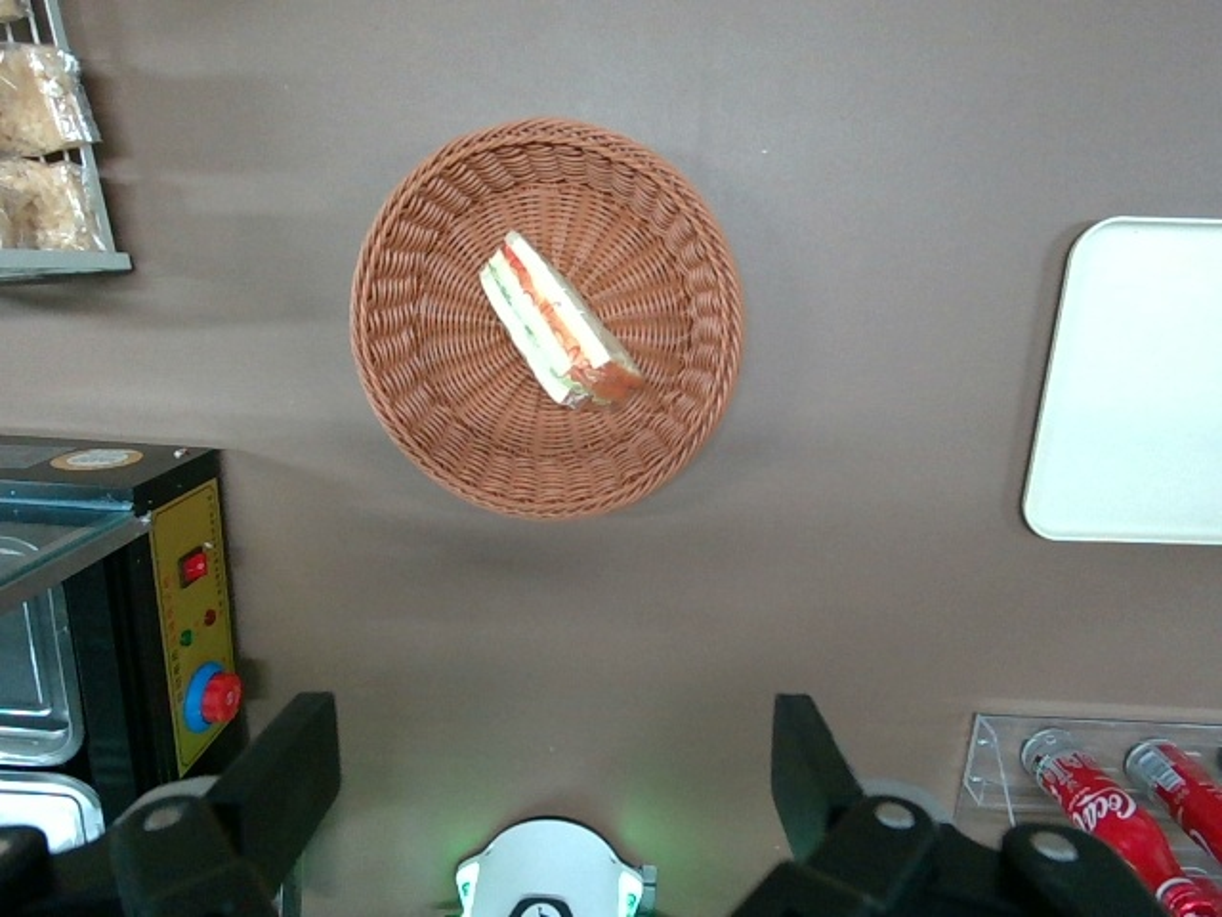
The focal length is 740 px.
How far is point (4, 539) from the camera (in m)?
0.50
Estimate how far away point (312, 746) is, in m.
0.14
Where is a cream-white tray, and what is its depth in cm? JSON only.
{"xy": [1137, 383], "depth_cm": 60.2}
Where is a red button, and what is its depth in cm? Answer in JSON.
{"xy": [195, 566], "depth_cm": 61.4}
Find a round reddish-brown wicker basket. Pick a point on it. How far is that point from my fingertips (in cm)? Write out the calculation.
Where the fingertips would meet: pixel (561, 705), depth ≈ 16.3 cm
Round reddish-brown wicker basket: pixel (422, 383), depth ≈ 60.1 cm
Ahead = object depth - fingertip depth = 60.1 - 16.3 = 43.8 cm
Right of the fingertips ≈ -14.5 cm
Down from the fingertips ≈ -12.2 cm
Total distance = sqrt(ahead^2 + right^2 + down^2) = sqrt(43.8^2 + (-14.5)^2 + (-12.2)^2) = 47.7 cm
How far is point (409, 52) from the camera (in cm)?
55.0
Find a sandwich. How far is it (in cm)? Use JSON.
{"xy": [556, 321], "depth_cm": 50.3}
